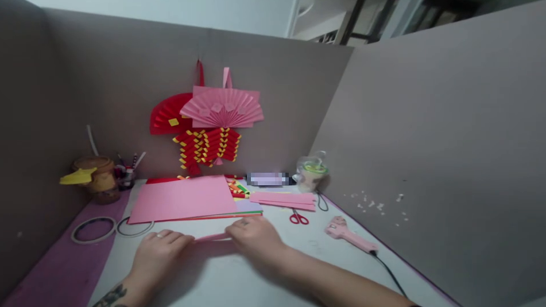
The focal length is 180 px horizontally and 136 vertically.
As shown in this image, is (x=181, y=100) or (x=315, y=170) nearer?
(x=181, y=100)

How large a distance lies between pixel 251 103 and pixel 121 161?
1.664 feet

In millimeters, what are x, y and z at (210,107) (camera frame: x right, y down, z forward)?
(-182, -179, 508)

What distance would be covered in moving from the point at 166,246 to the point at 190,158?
37.9 cm

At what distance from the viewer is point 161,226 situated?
399 millimetres

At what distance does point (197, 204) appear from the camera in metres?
0.49

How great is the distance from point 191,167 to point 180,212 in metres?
0.21

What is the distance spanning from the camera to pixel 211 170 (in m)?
0.70

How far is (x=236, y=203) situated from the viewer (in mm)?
548

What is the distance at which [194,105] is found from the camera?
1.560 ft

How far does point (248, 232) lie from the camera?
0.30 meters

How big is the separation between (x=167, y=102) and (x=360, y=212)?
686 mm

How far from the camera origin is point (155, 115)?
0.44 metres

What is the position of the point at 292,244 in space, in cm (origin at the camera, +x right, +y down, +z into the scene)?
(4.4, 29.6, 44.7)

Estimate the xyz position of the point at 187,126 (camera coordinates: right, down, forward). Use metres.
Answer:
(-0.257, -0.111, 0.505)

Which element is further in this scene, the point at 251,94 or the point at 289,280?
the point at 251,94

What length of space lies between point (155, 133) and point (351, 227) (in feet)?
2.18

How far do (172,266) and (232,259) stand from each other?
0.14 m

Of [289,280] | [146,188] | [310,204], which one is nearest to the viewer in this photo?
[289,280]

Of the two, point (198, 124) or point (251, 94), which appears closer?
point (198, 124)

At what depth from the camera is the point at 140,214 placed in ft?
1.32

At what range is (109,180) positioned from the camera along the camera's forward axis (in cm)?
40.4

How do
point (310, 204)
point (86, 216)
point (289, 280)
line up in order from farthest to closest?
point (310, 204)
point (86, 216)
point (289, 280)
